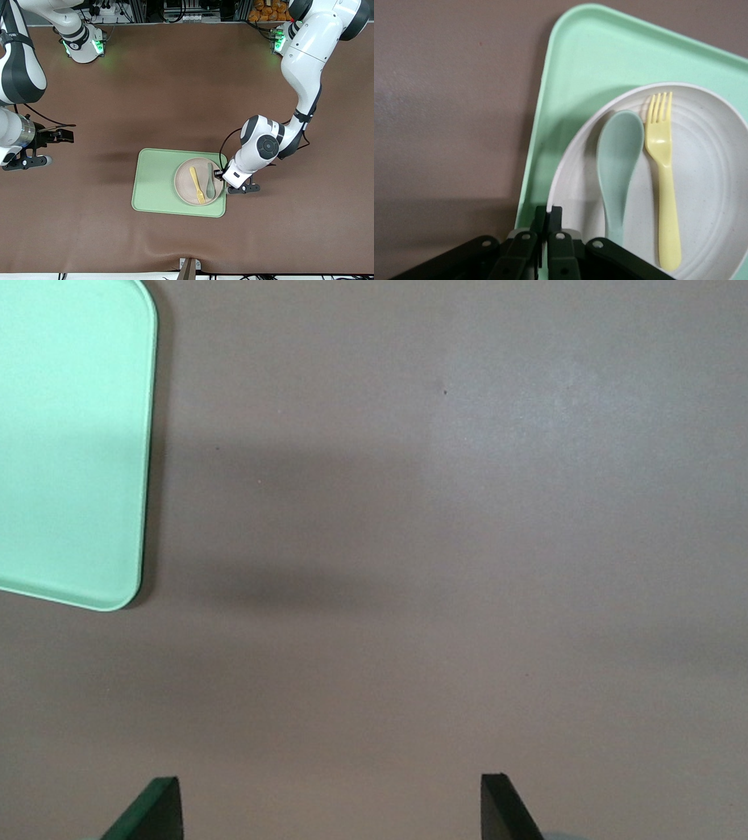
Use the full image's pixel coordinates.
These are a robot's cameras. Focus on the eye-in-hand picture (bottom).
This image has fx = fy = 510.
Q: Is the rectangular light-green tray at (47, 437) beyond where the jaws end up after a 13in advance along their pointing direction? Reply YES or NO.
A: NO
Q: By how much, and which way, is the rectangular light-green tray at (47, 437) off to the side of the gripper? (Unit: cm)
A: left by 24.0cm
